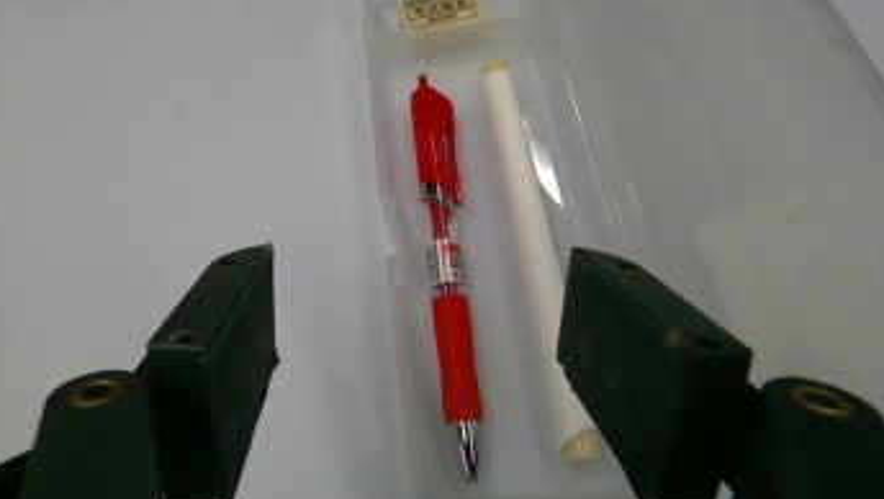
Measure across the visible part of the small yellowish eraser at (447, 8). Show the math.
Real size ≈ 3.0 cm
Edge pixels: (405, 17), (476, 2)
Size in the image = √((476 - 405)² + (17 - 2)²) = 73 px
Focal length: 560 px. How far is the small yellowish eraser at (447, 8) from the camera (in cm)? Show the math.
Distance = focal length × real size / size in the image = 560 × 3.0 / 73 = 23.0 cm
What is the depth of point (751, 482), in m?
0.065
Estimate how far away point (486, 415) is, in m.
0.170
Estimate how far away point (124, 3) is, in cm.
27.8
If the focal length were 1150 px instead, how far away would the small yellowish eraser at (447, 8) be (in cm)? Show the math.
Distance = focal length × real size / size in the image = 1150 × 3.0 / 73 = 47.3 cm
